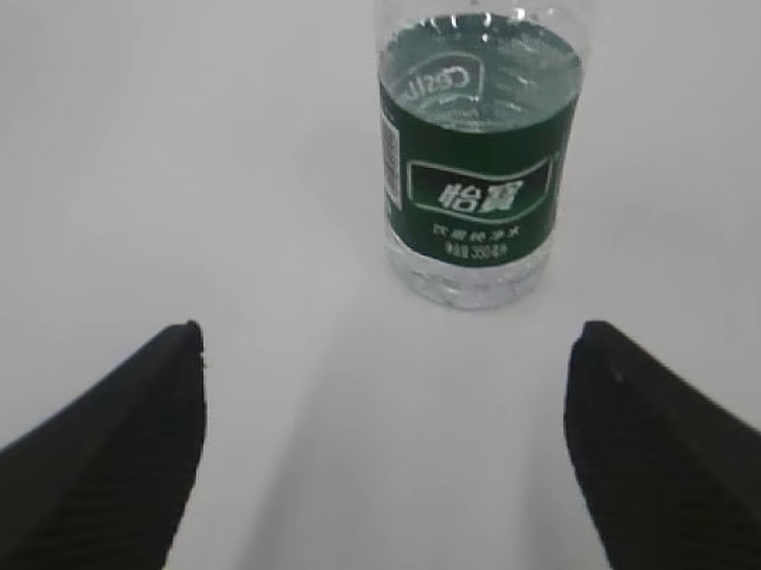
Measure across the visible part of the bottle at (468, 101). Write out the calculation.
Real size ~ 5.2 cm
Edges: (381, 101), (575, 101)
Apparent size = 575 - 381 = 194 px
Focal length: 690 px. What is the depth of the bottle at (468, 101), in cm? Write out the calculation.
Distance = focal length * real size / apparent size = 690 * 5.2 / 194 = 18.5 cm
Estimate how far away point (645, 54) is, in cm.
35.6
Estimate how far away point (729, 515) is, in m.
0.068
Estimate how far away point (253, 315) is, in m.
0.236
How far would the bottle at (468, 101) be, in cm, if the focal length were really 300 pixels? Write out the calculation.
Distance = focal length * real size / apparent size = 300 * 5.2 / 194 = 8.0 cm
